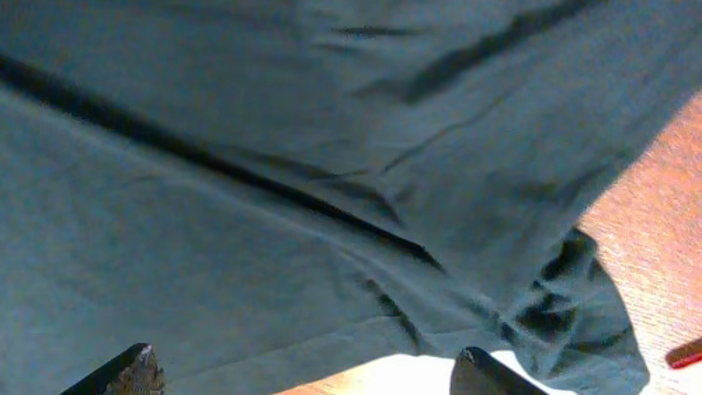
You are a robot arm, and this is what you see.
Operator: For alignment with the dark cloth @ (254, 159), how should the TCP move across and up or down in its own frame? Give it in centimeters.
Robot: Left 3.5cm, down 2.9cm
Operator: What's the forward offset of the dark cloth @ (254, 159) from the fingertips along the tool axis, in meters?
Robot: 0.215m
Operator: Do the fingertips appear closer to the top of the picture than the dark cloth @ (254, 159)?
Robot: No
